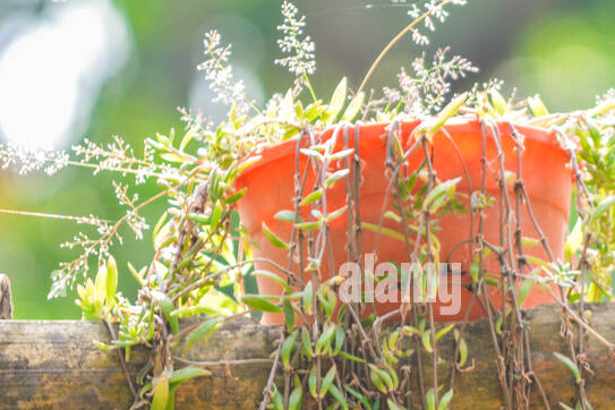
- distance the orange plastic flower pot at (383, 203) to the potted plant at (375, 391) (mm): 92
- distance pixel (118, 378) to the pot rim at (403, 129) (mm): 178
- distance pixel (350, 187) to pixel (165, 343) (mm): 112
